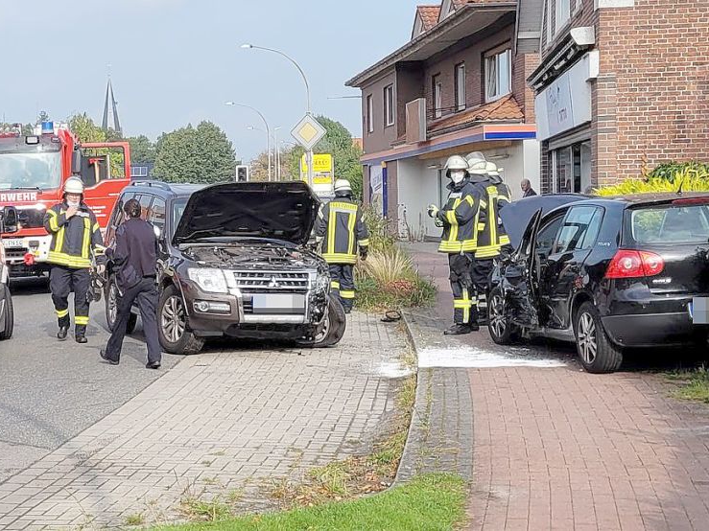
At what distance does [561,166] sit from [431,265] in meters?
3.89

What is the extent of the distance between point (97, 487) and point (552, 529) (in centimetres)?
268

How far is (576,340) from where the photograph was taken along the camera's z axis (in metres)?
10.1

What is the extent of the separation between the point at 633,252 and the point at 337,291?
5.35 metres

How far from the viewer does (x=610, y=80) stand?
56.0 feet

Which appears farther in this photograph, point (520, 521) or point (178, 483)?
point (178, 483)

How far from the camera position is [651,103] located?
17.2 meters

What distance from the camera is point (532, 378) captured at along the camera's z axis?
9704 mm

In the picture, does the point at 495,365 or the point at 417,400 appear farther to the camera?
the point at 495,365

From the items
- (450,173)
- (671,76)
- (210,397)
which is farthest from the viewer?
(671,76)

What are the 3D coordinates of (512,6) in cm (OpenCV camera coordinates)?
(404, -662, 2855)

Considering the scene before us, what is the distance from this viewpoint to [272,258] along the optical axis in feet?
39.5

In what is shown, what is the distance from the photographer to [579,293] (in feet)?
32.7

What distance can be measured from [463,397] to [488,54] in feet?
82.7

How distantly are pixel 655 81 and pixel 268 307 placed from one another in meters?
8.46

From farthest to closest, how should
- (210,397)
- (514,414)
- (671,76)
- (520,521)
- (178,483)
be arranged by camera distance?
1. (671,76)
2. (210,397)
3. (514,414)
4. (178,483)
5. (520,521)

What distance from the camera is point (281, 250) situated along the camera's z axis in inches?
492

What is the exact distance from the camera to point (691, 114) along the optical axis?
17254 mm

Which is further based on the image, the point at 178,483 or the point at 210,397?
the point at 210,397

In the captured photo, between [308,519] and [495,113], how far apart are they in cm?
2491

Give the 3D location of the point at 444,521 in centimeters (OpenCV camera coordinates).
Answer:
(43, 122, 534)

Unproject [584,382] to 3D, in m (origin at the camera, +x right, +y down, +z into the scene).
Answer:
(1.93, 0.98, 9.37)

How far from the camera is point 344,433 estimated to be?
26.3ft
